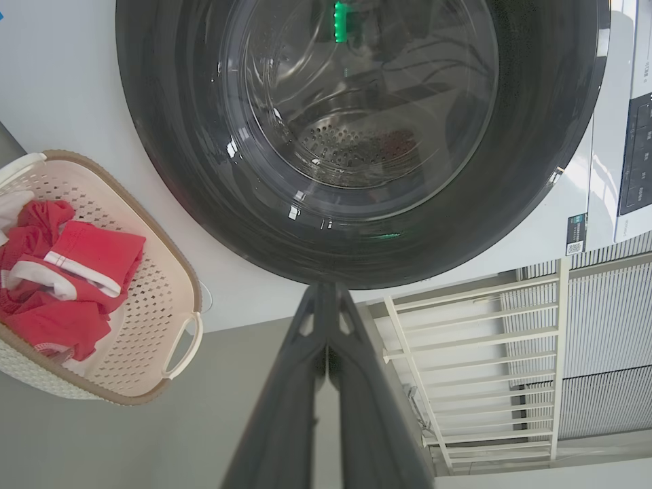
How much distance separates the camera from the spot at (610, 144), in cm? 38.5
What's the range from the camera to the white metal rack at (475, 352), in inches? 74.0
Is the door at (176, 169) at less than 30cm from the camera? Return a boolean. false
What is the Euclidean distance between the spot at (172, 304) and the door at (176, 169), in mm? 236
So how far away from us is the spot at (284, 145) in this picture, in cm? 45.3
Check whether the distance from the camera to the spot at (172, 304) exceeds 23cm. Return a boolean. true
